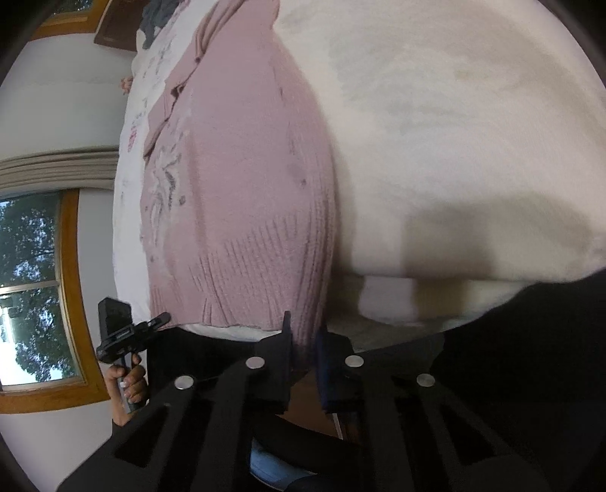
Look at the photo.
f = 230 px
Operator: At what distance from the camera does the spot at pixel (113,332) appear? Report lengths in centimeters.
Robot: 29.7
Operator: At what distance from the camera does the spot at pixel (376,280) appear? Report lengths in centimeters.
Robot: 11.8
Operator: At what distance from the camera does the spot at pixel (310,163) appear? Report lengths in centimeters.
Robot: 12.8
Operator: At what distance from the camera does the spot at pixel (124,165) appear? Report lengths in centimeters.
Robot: 70.0
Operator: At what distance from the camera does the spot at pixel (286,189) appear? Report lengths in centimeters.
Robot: 14.5
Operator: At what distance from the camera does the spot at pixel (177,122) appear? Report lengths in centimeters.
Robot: 26.8
